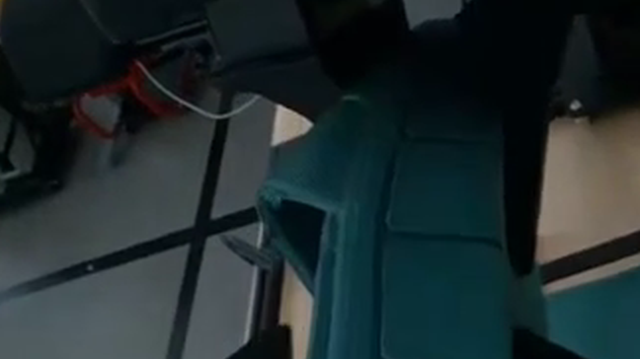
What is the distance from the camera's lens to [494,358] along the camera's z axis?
0.280ft

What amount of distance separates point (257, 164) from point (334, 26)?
88.70 inches

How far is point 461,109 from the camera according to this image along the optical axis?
12.0cm

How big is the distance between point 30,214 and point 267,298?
9.696ft

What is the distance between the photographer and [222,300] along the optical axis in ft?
6.75

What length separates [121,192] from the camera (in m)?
2.83

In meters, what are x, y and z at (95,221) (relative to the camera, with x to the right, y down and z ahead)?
(-0.975, 0.190, 2.810)

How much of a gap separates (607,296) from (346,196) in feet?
0.68

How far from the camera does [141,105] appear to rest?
3.08m

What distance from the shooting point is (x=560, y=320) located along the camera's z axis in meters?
0.27

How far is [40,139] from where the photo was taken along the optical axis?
3280 millimetres

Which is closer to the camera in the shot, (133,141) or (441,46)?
(441,46)

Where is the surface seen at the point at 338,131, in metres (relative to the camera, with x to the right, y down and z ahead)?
(0.003, -0.009, 0.118)

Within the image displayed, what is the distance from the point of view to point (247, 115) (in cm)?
261.6

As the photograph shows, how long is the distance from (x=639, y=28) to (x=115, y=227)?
8.154ft

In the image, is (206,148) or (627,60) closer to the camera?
(627,60)

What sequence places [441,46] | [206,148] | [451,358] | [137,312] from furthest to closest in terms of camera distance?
[206,148] → [137,312] → [441,46] → [451,358]

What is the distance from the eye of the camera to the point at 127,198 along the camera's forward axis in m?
2.76

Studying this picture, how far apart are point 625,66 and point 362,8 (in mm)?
448

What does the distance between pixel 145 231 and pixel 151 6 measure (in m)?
2.53

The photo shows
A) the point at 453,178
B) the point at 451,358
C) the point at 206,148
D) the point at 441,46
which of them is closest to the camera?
the point at 451,358

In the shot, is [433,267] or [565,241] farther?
[565,241]

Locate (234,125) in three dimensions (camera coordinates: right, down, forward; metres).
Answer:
(-0.344, -0.212, 2.626)
